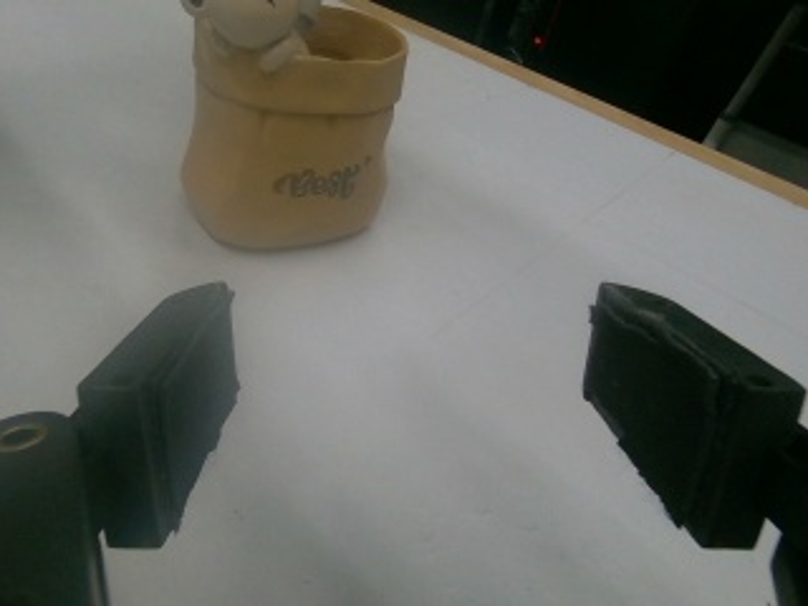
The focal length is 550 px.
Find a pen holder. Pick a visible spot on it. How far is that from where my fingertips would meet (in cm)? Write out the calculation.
Where the fingertips would meet: pixel (411, 334), depth ≈ 11.2 cm
Pen holder: pixel (284, 167), depth ≈ 19.9 cm
Forward = object depth − fingertip depth = 19.9 − 11.2 = 8.7 cm
Right of the fingertips ≈ -3.9 cm
Down from the fingertips ≈ -5.5 cm
Distance = √(forward² + right² + down²) = √(8.7² + (-3.9)² + (-5.5)²) = 11.0 cm
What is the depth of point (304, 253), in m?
0.226
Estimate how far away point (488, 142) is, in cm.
33.7
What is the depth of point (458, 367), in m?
0.195
